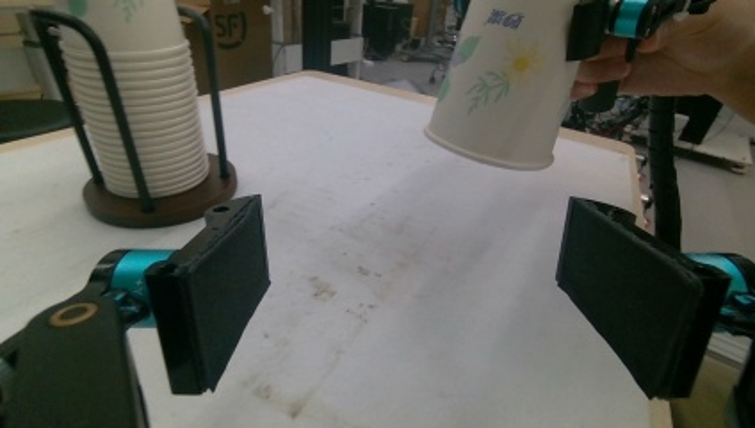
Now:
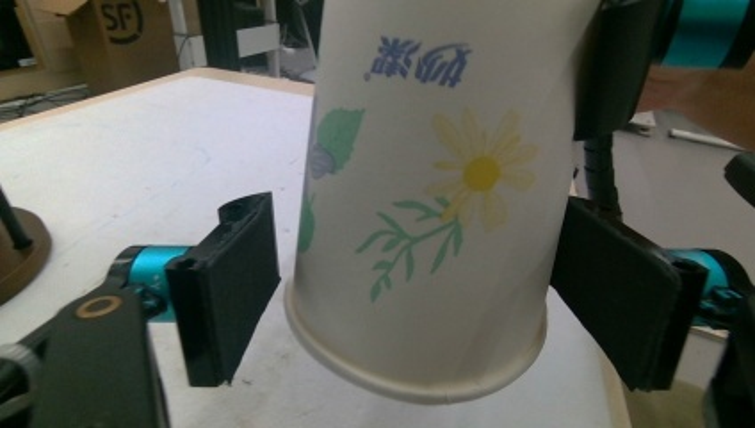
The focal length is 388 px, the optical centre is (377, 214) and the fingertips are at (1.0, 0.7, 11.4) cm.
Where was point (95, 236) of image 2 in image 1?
[262, 179]
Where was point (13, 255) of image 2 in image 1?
[218, 183]
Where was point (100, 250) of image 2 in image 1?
[268, 188]
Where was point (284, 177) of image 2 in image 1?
[390, 155]
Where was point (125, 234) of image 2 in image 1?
[282, 180]
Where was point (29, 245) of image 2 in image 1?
[228, 177]
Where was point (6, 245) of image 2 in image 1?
[215, 174]
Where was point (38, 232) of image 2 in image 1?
[232, 170]
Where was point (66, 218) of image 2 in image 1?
[241, 166]
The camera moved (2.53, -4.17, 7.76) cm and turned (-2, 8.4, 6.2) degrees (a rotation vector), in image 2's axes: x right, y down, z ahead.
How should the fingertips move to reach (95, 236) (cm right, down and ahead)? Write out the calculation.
Match in image 1: (262, 179)
Lens distortion: small
Corrected for the turn = (262, 179) rotated by (2, -8.4, -6.2) degrees = (192, 180)
Shift in x = 192 - 95 = 97 px
Pixels from centre = 192 - 377 = -185 px
Depth = (focal length * move right - pixels from centre * move ahead) / shift = (388 * 2.53 - (-185) * 7.76) / 97 = (981.64 - (-1435.6)) / 97 = 2417.24 / 97 = 24.9 cm
Right of the camera: about -18.4 cm
Down from the camera: about 1.4 cm
From the fingertips = (right, down, depth) - fingertips = (-18.4, 1.4, 24.9) - (1.0, 0.7, 11.4) = (-19.4, 0.7, 13.5) cm
Is that point where the fingertips would close? no
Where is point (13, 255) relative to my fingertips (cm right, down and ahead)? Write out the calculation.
Match in image 1: (218, 183)
Lens distortion: small
Corrected for the turn = (218, 183) rotated by (2, -8.4, -6.2) degrees = (143, 188)
Shift in x = 143 - 13 = 130 px
Pixels from centre = 143 - 377 = -234 px
Depth = (focal length * move right - pixels from centre * move ahead) / shift = (388 * 2.53 - (-234) * 7.76) / 130 = (981.64 - (-1815.84)) / 130 = 2797.48 / 130 = 21.5 cm
Right of the camera: about -20.4 cm
Down from the camera: about 2.3 cm
From the fingertips = (right, down, depth) - fingertips = (-20.4, 2.3, 21.5) - (1.0, 0.7, 11.4) = (-21.4, 1.6, 10.1) cm
Is that point where the fingertips would close? no
